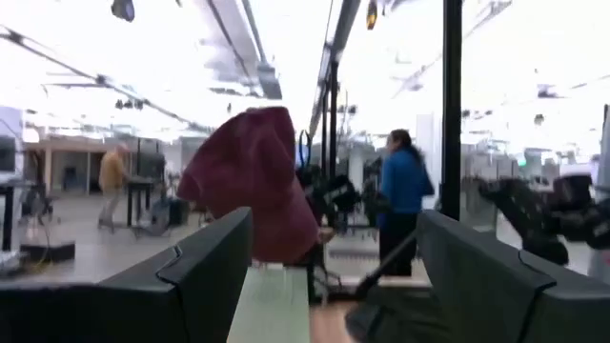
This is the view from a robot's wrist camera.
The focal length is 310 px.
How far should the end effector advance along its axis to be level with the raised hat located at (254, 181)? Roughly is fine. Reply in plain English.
Ignoring sideways offset, the raised hat located at (254, 181) is ahead of the fingertips along the tool axis by 28 cm.
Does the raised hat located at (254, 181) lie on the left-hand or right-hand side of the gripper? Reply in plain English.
The raised hat located at (254, 181) lies to the gripper's left.
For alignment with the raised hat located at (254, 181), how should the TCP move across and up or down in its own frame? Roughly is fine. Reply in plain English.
To line the gripper up with the raised hat located at (254, 181) in its own frame, it should move 8 cm to the left and 9 cm down.
